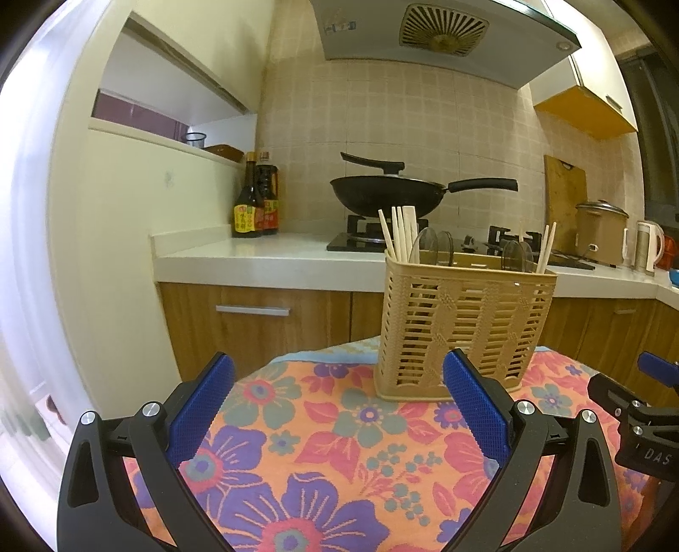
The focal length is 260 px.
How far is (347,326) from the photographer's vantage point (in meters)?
0.446

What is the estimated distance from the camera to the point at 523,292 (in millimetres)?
204

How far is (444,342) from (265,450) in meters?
0.185

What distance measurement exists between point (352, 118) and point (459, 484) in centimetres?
107.5

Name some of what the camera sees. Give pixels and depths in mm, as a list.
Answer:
- basket [463,327]: 217 mm

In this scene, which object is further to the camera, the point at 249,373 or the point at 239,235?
the point at 239,235

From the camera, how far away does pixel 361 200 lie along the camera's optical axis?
61.0 centimetres

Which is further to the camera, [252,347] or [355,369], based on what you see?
[252,347]

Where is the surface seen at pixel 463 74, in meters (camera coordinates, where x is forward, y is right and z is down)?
(0.763, 0.536, -0.901)

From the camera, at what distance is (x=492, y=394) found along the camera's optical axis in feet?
0.228

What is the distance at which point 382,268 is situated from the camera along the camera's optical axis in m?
0.400

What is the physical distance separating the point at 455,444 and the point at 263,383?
0.207 m

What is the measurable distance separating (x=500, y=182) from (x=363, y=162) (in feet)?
1.205

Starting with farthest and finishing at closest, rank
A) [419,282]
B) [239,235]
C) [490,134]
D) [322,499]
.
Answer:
1. [490,134]
2. [239,235]
3. [419,282]
4. [322,499]

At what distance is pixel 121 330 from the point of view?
1.112ft

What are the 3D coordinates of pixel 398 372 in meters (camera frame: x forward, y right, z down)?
(0.242, 0.058, 0.089)

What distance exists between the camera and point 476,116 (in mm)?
813

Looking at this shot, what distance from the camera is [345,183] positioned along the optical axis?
1.947 ft
